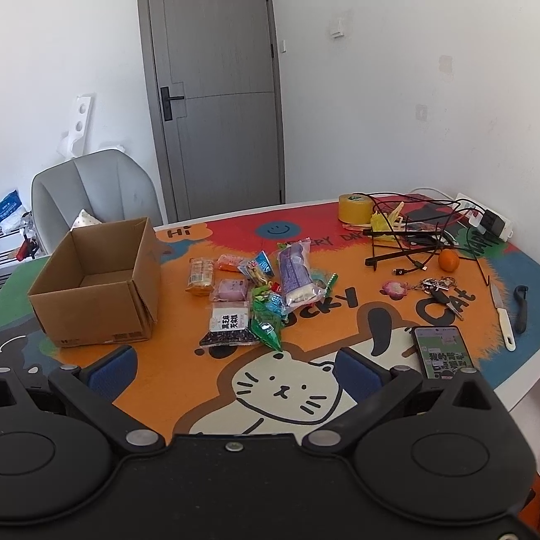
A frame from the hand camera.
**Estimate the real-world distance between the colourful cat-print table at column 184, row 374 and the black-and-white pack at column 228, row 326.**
8.0 cm.

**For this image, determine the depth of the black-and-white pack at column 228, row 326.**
37.5 cm.

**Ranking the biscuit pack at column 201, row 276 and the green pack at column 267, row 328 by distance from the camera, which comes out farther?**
The biscuit pack.

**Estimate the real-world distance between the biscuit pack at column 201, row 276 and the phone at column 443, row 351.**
36.9 cm.

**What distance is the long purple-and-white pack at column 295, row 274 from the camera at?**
42.4 cm.

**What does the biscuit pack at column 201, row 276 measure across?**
4.2 cm.

